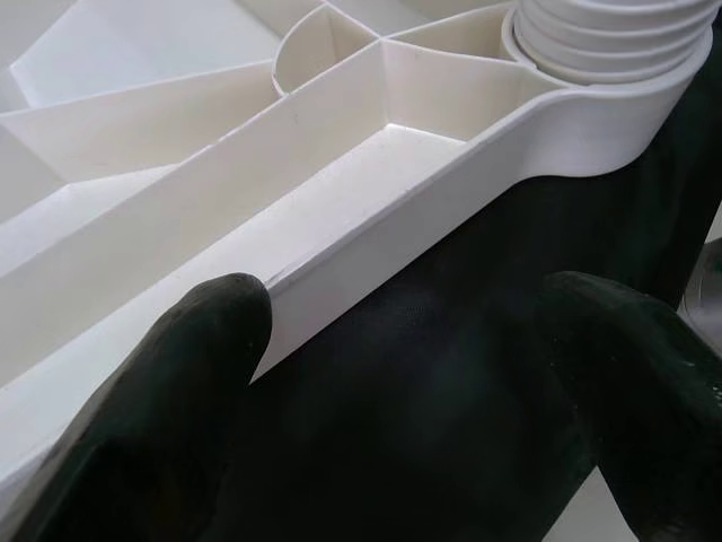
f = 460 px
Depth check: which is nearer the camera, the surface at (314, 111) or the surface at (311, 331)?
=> Should be the surface at (311, 331).
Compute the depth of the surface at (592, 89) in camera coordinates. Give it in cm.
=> The surface at (592, 89) sits about 12.7cm away.
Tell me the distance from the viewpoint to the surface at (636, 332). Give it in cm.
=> I'd say 7.0cm.
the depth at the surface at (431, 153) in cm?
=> Approximately 17.8cm.
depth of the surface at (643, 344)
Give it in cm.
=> It's about 6.8cm away.
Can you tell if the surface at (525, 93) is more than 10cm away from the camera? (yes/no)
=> Yes.
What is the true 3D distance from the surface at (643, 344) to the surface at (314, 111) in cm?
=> That's roughly 13.0cm.
